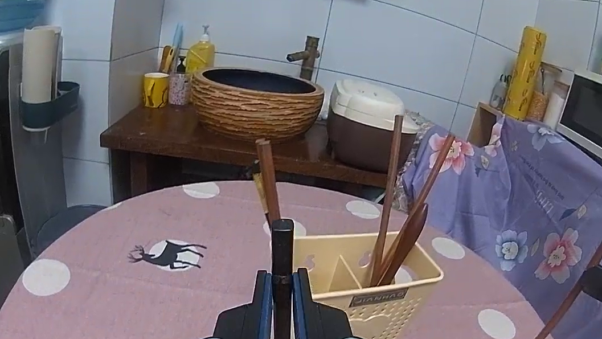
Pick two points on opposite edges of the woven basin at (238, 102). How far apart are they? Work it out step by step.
Actual size ≈ 34.7 cm
Edge pixels: (191, 98), (319, 111)
Apparent size = √((319 - 191)² + (111 - 98)²) = 129 px
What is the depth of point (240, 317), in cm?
9.2
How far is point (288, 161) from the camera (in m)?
0.87
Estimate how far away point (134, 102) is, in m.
1.03
